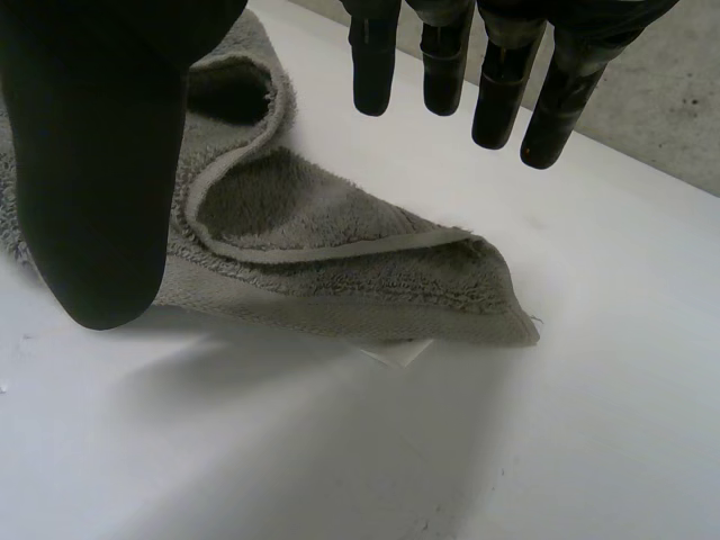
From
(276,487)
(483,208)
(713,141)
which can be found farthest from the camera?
(713,141)

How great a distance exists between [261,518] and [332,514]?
0.059 ft

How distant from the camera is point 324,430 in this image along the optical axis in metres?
0.130

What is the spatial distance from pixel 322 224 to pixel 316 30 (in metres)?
0.544

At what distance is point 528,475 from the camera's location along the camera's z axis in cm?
13.9

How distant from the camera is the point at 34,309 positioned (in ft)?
0.443

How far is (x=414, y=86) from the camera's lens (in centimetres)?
49.6

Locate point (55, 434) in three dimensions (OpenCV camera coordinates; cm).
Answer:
(-7.5, 4.2, 11.0)

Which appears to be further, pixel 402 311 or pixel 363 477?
pixel 402 311

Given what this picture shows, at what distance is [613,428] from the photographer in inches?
6.47

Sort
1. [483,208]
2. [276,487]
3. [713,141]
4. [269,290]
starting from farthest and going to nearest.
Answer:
[713,141]
[483,208]
[269,290]
[276,487]

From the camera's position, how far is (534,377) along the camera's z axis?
0.568 feet

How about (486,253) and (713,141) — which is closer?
(486,253)

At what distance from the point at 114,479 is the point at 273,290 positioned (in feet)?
0.253

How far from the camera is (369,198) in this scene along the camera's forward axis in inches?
8.31

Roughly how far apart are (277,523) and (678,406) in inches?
6.75

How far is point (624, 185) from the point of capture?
0.419 m

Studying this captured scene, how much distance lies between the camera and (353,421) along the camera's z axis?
13.5 centimetres

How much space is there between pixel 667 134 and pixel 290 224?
521 mm

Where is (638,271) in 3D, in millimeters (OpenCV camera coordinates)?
(174, 3, 271)

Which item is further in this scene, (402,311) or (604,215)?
(604,215)

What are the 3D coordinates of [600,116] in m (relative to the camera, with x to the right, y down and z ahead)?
(0.304, -0.187, 0.548)

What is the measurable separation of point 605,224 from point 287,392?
28.1 centimetres
